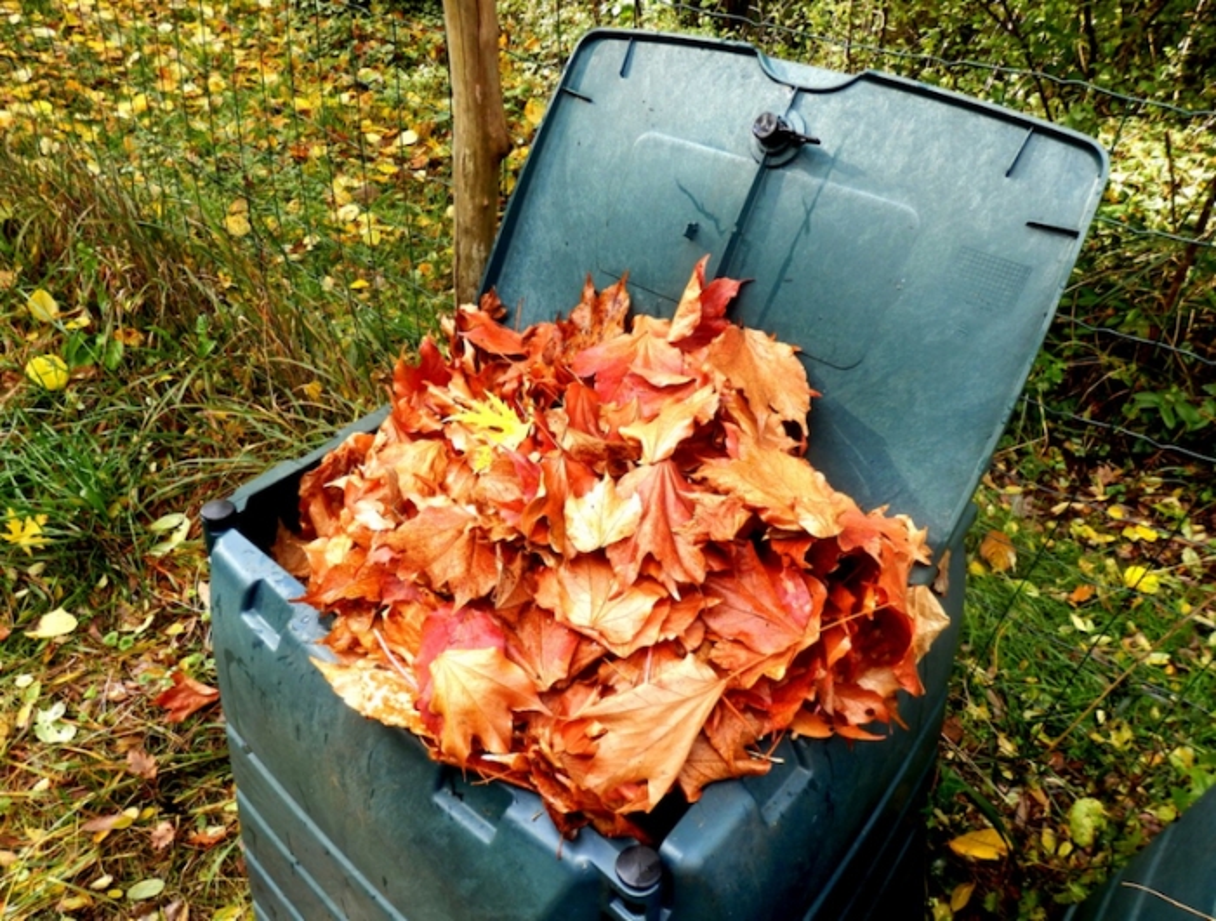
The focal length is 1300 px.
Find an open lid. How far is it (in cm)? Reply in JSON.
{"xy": [819, 240], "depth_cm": 131.9}
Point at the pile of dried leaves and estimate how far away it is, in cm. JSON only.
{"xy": [607, 558], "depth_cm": 111.4}
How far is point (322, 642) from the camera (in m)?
1.148
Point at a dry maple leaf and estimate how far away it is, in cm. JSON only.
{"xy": [647, 730], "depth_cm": 102.8}
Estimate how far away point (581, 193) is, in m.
1.485
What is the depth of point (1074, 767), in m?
1.745
